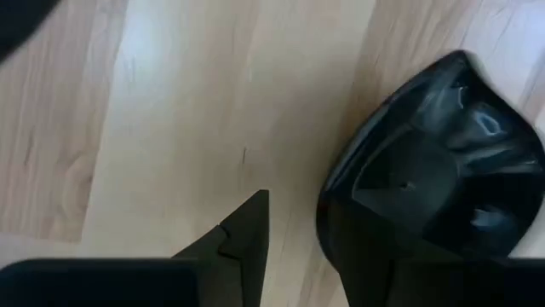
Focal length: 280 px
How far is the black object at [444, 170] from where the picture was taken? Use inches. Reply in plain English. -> From the viewpoint of this photo, the black object at [444, 170] is 4.5 inches away.
